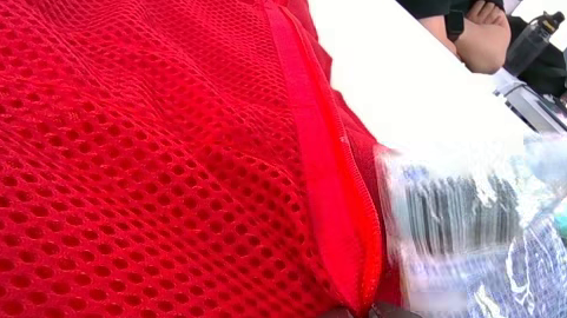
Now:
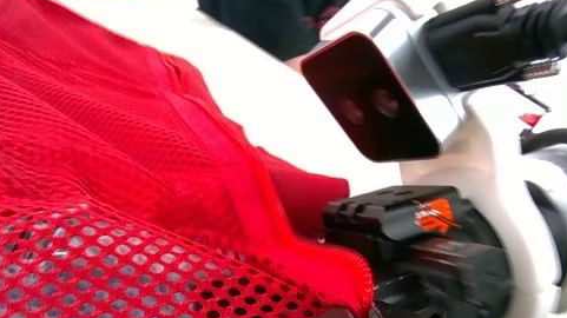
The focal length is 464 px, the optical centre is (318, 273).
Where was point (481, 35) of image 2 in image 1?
out of view
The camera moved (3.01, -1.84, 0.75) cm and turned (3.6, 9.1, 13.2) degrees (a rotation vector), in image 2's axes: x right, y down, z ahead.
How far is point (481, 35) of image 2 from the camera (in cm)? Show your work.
Match in image 1: out of view, so can't triangulate
Depth by eye ≈ 10.0 cm
